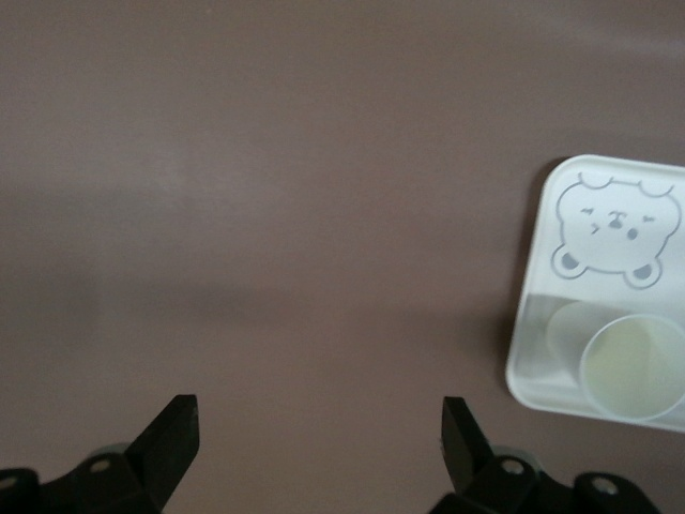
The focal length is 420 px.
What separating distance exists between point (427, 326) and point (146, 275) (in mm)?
263

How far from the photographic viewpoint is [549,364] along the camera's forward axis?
36.5 centimetres

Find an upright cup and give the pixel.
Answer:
(634, 369)

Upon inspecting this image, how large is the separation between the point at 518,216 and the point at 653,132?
0.128m

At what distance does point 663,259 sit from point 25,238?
0.574 m

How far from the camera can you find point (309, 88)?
13.89 inches

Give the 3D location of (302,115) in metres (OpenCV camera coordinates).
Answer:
(-0.037, -0.126, 0.356)

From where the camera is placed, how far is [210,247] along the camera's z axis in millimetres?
376

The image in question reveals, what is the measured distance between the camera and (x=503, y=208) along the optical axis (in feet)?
1.167

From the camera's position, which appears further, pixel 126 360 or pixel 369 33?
pixel 126 360

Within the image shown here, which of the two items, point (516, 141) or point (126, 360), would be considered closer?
point (516, 141)

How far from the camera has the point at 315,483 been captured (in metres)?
0.399

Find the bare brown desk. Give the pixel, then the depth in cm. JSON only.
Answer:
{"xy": [267, 214], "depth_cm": 36.9}

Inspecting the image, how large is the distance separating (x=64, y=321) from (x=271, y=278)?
20.7 cm

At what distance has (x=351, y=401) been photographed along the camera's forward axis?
386mm

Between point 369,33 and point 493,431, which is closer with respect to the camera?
point 369,33

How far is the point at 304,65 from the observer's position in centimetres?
35.1

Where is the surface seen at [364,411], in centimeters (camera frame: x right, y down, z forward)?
(1.7, 14.0, 38.6)

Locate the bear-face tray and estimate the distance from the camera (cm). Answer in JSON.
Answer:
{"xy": [544, 319], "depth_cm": 36.2}

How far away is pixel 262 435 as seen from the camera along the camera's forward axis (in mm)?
396
